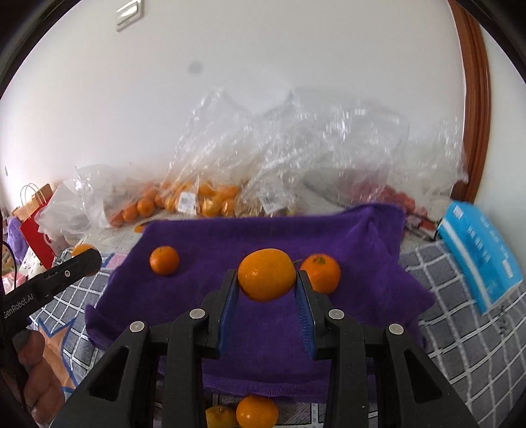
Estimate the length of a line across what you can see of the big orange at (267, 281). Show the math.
Physical size ~ 2.9 cm
Edge pixels: (257, 251), (274, 299)
Size in the image = sqrt((274 - 257)**2 + (299 - 251)**2) = 51 px
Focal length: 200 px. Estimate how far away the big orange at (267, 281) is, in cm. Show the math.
Depth = focal length * physical size / size in the image = 200 * 2.9 / 51 = 11.4 cm
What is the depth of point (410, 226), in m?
0.254
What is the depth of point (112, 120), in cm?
36.1
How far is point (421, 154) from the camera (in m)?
0.279
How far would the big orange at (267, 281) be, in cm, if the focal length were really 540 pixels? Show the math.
Depth = focal length * physical size / size in the image = 540 * 2.9 / 51 = 30.7 cm
